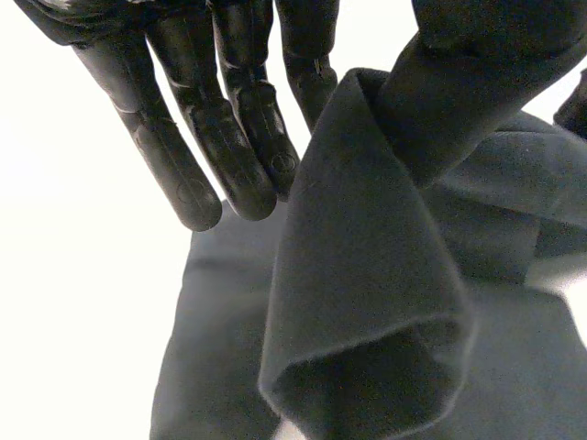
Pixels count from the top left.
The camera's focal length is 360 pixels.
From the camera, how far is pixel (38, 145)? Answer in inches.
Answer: around 24.5 inches
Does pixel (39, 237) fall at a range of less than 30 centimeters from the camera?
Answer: no
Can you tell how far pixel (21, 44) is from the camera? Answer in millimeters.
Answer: around 565 millimeters
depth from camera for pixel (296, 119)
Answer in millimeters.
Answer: around 763 millimeters
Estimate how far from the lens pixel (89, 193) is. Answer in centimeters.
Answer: around 67.7 centimeters
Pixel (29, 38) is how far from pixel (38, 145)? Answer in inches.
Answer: around 6.6 inches
